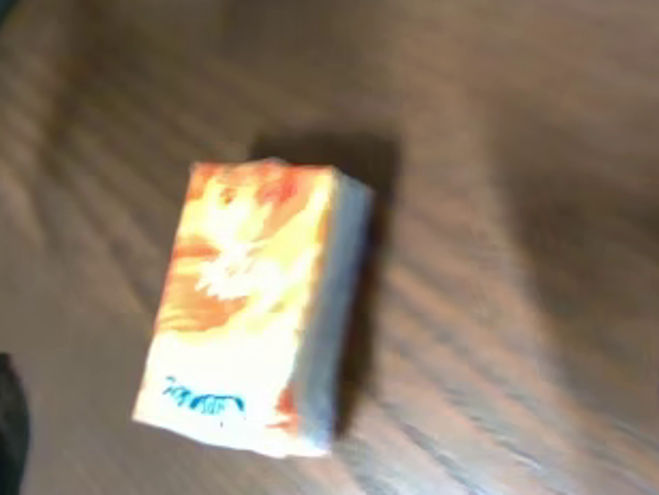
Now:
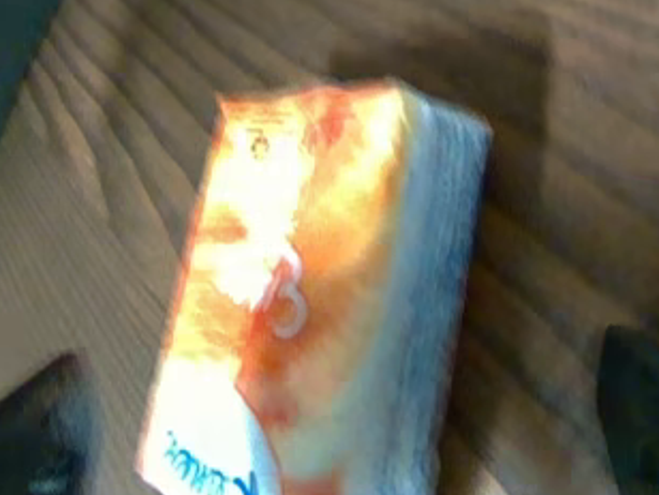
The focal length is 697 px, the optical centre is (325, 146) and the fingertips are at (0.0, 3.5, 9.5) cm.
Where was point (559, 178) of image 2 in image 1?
[407, 225]
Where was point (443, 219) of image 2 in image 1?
[348, 246]
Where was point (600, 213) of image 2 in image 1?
[429, 245]
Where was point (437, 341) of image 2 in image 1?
[340, 318]
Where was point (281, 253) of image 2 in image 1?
[246, 265]
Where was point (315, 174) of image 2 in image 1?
[272, 215]
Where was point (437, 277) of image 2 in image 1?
[342, 279]
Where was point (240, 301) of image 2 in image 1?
[217, 294]
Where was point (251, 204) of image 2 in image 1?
[220, 234]
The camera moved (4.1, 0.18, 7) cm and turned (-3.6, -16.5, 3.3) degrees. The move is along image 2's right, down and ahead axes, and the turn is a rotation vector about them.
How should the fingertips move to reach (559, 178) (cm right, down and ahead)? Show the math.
Same point in image 1: (407, 225)
Lens distortion: small
Without the rotation = (407, 225) rotated by (3.6, 16.5, -3.3) degrees = (626, 174)
Disparity in x = 626 - 559 = 67 px
Pixels from centre = 626 - 325 = 301 px
Depth = (focal length * move right - pixels from centre * move ahead) / disparity = (697 * 4.1 - 301 * 7) / 67 = (2857.7 - 2107) / 67 = 750.7 / 67 = 11.2 cm
Right of the camera = (x - centre x) * depth / focal length = (559 - 325) * 11.2 / 697 = 3.8 cm
Down from the camera = (y - centre y) * depth / focal length = (178 - 146) * 11.2 / 697 = 0.5 cm
From the fingertips = (right, down, depth) - fingertips = (3.8, 0.5, 11.2) - (0.0, 3.5, 9.5) = (3.8, -3.0, 1.7) cm
Is that point where the fingertips would close? no
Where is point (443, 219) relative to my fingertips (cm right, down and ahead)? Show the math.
Same point in image 1: (348, 246)
Lens distortion: small
Without the rotation = (348, 246) rotated by (3.6, 16.5, -3.3) degrees = (561, 198)
Disparity in x = 561 - 443 = 118 px
Pixels from centre = 561 - 325 = 236 px
Depth = (focal length * move right - pixels from centre * move ahead) / disparity = (697 * 4.1 - 236 * 7) / 118 = (2857.7 - 1652) / 118 = 1205.7 / 118 = 10.2 cm
Right of the camera = (x - centre x) * depth / focal length = (443 - 325) * 10.2 / 697 = 1.7 cm
Down from the camera = (y - centre y) * depth / focal length = (219 - 146) * 10.2 / 697 = 1.1 cm
From the fingertips = (right, down, depth) - fingertips = (1.7, 1.1, 10.2) - (0.0, 3.5, 9.5) = (1.7, -2.4, 0.7) cm
Is that point where the fingertips would close? no
